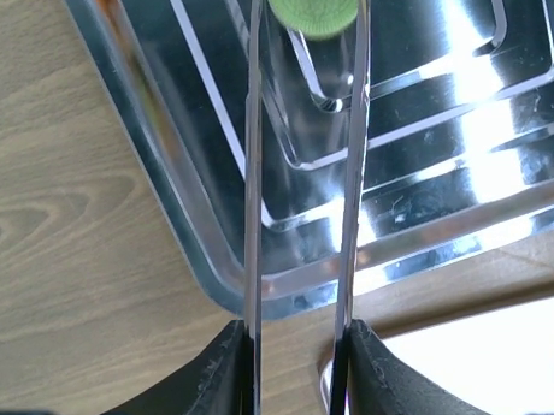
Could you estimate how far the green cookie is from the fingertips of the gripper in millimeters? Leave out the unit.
136

